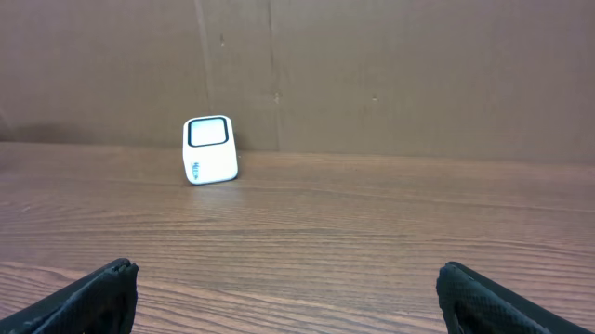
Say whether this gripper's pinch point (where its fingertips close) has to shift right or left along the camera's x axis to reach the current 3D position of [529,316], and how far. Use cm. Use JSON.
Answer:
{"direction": "right", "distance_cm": 4.9}

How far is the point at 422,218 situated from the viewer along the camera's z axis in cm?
41.8

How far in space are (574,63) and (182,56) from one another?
0.693 meters

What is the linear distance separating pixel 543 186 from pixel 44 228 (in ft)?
2.506

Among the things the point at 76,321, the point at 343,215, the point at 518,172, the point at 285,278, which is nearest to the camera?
the point at 76,321

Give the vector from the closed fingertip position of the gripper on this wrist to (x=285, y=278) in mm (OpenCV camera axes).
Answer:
(-10, 90, 237)

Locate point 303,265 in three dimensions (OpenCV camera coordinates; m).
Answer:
(0.010, 0.116, 0.348)

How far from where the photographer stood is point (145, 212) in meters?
0.459

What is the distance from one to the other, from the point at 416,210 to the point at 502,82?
0.286m

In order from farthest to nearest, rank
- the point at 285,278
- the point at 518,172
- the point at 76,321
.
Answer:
1. the point at 518,172
2. the point at 285,278
3. the point at 76,321

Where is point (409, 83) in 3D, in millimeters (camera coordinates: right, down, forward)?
(208, -150, 546)

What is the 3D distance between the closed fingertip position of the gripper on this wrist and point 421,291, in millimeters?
267

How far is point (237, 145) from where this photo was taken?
675 millimetres

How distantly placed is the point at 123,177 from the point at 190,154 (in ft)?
0.543

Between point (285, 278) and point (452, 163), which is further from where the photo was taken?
point (452, 163)

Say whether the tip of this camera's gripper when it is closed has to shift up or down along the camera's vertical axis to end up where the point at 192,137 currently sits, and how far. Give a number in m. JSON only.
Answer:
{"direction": "up", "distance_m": 0.085}

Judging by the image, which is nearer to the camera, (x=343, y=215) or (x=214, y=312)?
(x=214, y=312)

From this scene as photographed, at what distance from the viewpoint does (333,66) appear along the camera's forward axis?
560mm

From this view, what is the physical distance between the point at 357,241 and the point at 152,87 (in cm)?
55.2

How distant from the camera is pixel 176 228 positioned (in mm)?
422

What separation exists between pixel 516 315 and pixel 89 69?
839mm

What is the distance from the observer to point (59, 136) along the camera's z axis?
79.0cm

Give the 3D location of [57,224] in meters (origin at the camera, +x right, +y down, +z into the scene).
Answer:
(-0.351, 0.088, 0.441)

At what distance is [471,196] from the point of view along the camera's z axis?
46.4 centimetres

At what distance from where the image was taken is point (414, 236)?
1.268 ft

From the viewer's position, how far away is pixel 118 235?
0.412m

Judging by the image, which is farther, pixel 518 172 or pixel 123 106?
pixel 123 106
